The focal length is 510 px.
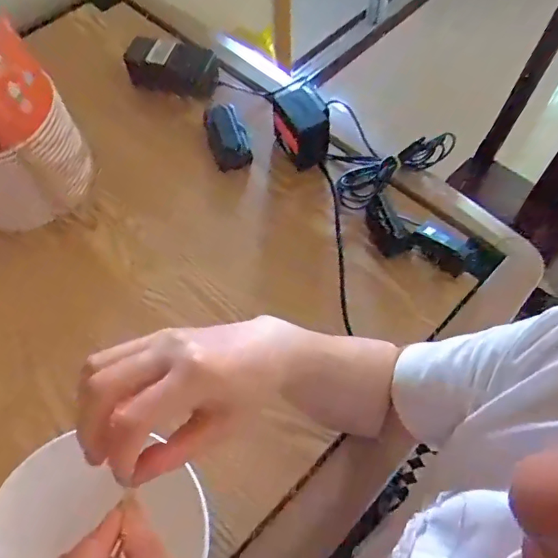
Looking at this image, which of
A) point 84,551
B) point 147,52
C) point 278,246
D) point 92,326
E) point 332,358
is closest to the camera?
point 84,551

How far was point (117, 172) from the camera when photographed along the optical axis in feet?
2.130

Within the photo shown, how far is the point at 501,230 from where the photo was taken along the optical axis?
64.5cm

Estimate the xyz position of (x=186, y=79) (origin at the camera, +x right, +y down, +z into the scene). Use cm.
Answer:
(-13.2, -28.4, 72.3)

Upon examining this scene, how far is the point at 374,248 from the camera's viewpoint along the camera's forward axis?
0.611 m

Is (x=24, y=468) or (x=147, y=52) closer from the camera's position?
(x=24, y=468)

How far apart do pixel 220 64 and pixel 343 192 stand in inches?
11.08

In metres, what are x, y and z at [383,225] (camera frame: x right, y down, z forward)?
(0.125, -0.064, 0.609)

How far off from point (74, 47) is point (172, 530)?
0.686 metres

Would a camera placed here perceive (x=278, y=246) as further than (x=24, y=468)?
Yes

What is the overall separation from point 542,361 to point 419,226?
1.011 ft

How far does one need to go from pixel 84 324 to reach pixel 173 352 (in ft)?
1.138

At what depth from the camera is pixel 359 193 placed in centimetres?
64.0

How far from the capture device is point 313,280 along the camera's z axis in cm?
61.7

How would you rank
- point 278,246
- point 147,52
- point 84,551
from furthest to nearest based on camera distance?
point 147,52 > point 278,246 > point 84,551

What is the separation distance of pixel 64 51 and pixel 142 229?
1.127ft

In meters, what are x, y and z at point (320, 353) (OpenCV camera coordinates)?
(0.030, 0.053, 0.360)

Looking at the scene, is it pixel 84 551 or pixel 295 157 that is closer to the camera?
pixel 84 551

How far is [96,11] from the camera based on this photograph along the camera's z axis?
786 mm

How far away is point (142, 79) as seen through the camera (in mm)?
744

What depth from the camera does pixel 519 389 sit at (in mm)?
320

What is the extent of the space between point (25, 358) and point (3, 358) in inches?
0.87

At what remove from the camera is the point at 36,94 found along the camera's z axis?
0.542m
